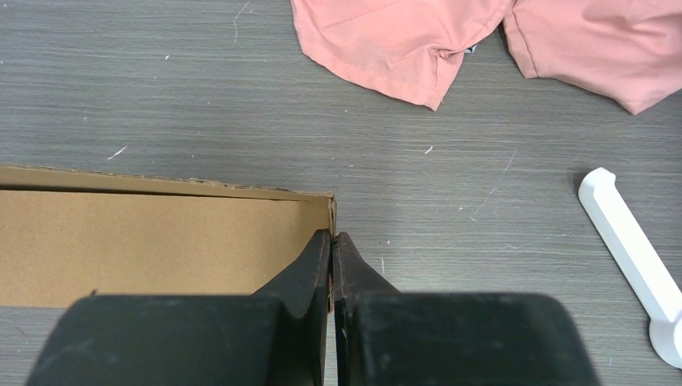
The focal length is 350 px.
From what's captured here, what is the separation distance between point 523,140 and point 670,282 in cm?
19.8

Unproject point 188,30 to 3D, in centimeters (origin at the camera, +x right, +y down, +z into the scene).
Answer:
(-17.3, -19.5, 40.4)

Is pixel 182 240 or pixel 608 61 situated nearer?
pixel 182 240

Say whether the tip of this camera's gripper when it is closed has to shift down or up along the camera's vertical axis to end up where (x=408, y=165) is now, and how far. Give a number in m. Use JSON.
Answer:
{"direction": "up", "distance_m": 0.053}

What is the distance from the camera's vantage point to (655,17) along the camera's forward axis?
0.37 m

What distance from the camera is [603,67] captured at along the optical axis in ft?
1.25

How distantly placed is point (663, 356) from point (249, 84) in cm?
51.7

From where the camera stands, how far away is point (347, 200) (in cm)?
37.4

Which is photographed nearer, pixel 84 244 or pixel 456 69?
pixel 84 244

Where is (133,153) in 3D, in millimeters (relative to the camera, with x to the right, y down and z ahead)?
(-221, -47, 377)

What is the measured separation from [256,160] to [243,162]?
1.4 cm

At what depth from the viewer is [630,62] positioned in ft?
1.27

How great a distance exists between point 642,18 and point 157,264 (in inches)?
20.45

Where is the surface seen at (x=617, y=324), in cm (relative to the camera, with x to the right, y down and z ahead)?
(29.2, 13.3, 35.8)

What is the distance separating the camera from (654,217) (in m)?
0.38

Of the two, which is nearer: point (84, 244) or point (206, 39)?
point (84, 244)

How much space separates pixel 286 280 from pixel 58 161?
408 millimetres

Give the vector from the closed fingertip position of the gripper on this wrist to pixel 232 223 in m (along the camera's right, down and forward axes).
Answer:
(-0.052, -0.004, 0.034)

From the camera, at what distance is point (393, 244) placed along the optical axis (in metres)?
0.37

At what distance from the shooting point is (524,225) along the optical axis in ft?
1.23

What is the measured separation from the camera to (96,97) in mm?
387

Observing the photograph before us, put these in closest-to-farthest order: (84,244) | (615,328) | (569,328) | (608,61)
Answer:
(569,328) → (84,244) → (615,328) → (608,61)

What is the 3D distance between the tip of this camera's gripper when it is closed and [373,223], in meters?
0.23

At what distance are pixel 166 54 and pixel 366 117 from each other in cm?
24.2

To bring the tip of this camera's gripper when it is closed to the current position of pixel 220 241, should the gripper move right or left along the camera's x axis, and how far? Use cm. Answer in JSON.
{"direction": "left", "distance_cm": 5.8}

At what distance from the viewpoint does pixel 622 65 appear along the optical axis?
38.5 centimetres

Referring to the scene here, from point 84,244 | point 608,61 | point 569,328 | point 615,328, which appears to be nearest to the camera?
point 569,328
